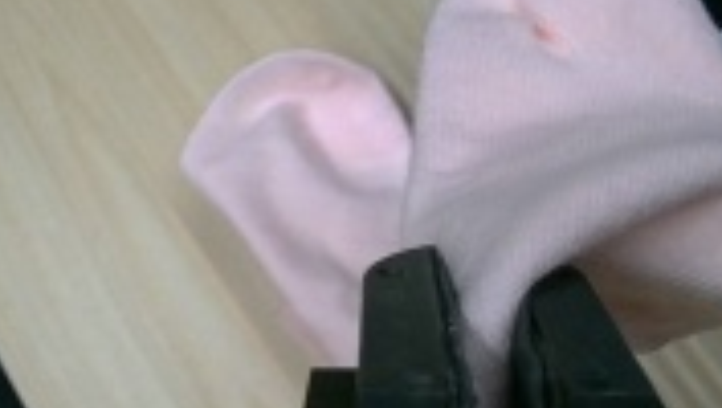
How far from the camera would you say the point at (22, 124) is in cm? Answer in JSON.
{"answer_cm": 33.1}
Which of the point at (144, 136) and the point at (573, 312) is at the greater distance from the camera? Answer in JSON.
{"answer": "point at (144, 136)"}
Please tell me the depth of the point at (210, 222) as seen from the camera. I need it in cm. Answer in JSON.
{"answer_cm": 30.5}
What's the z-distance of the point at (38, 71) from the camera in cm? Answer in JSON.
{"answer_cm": 33.8}
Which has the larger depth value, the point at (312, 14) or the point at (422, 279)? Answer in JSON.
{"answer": "point at (312, 14)"}
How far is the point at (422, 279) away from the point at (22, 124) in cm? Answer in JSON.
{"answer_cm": 27.2}
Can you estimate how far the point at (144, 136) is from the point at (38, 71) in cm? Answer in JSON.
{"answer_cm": 5.3}
